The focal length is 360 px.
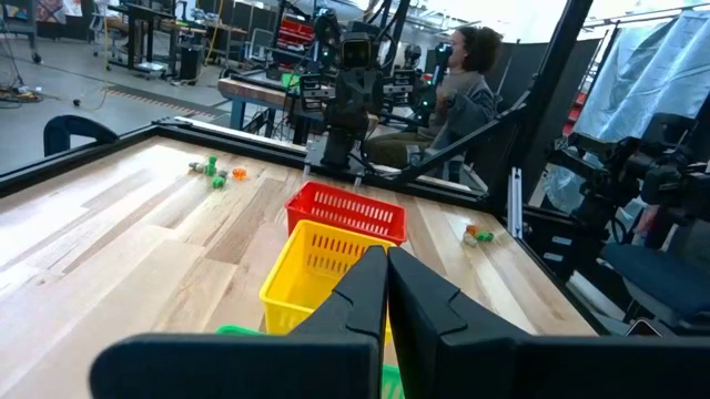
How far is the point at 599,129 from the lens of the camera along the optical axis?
2.599 metres

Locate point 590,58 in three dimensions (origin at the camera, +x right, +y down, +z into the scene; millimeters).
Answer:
(1931, -1194, 2939)

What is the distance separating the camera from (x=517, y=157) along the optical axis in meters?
0.749

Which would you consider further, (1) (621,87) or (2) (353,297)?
(1) (621,87)

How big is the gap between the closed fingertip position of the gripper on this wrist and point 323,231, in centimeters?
30.5

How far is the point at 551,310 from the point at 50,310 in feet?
1.805

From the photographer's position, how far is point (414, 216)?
0.669 metres

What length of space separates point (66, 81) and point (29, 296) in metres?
5.116

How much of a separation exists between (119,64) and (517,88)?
212.71 inches

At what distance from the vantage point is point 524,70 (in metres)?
3.708

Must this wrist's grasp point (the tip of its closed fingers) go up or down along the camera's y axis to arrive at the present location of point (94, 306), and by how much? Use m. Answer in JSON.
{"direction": "down", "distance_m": 0.069}

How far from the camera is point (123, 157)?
58.4cm

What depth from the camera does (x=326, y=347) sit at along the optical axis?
0.035 metres

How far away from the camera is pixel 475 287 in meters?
0.486

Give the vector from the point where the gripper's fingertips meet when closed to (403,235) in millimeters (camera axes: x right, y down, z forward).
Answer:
(47, 22, 340)

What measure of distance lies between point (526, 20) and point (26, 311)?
4.637 meters

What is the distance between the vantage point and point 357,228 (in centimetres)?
49.3

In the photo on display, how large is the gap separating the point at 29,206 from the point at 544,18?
4.446 metres

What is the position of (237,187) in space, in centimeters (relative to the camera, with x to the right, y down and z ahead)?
(-19.7, -2.4, 59.3)

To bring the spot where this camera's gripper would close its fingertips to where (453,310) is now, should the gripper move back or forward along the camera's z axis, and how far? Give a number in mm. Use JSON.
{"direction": "back", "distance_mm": 43}

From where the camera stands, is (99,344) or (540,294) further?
(540,294)

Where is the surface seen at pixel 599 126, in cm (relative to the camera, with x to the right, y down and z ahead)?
(177.7, -55.4, 260.8)

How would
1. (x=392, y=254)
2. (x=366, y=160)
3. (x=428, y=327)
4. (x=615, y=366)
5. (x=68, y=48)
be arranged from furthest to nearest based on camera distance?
1. (x=68, y=48)
2. (x=366, y=160)
3. (x=392, y=254)
4. (x=428, y=327)
5. (x=615, y=366)

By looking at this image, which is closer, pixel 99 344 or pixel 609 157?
pixel 99 344

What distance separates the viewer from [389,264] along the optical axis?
0.298 ft

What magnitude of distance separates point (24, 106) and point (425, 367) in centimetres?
430.2

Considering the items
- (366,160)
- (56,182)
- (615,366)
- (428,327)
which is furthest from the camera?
(366,160)
